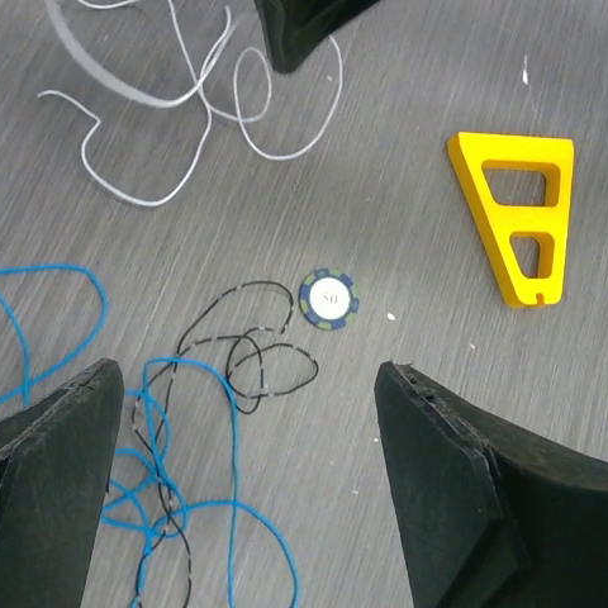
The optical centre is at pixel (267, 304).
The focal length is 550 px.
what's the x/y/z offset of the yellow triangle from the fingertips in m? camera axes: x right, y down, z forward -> (0.155, -0.127, 0.236)
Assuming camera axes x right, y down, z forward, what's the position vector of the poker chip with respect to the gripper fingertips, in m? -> (0.043, -0.028, 0.206)
